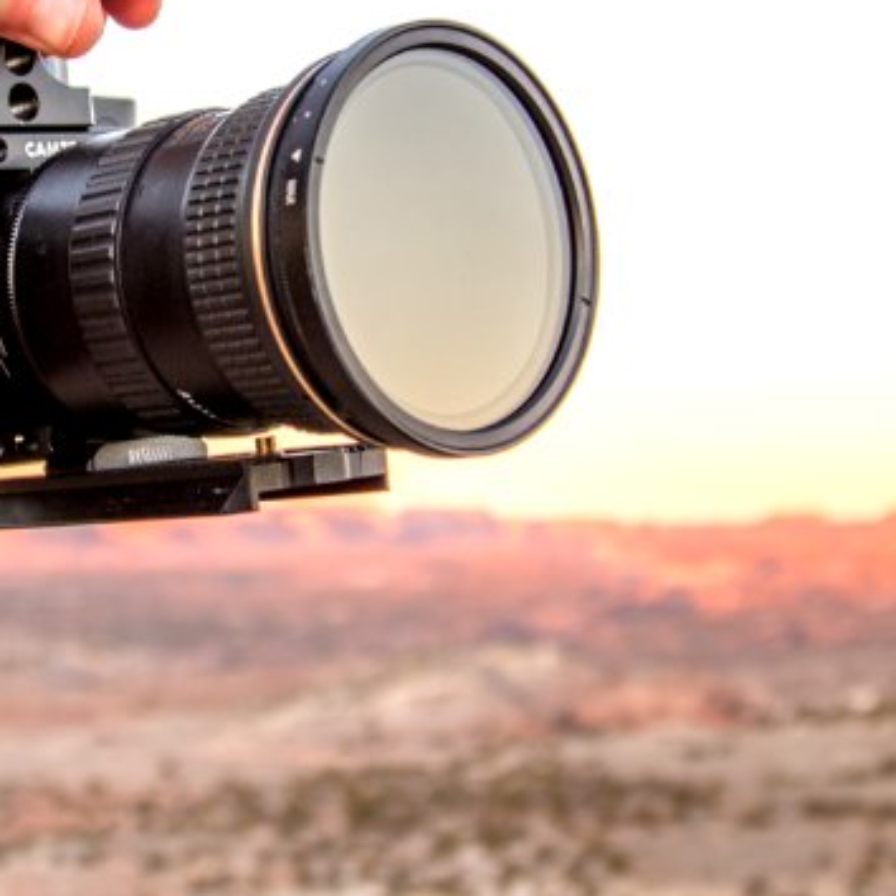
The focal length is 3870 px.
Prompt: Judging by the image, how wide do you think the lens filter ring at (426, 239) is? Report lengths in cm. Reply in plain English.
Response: Just about 9.0 cm.

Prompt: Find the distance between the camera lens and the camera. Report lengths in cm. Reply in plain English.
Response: Depth: 79.1 cm.

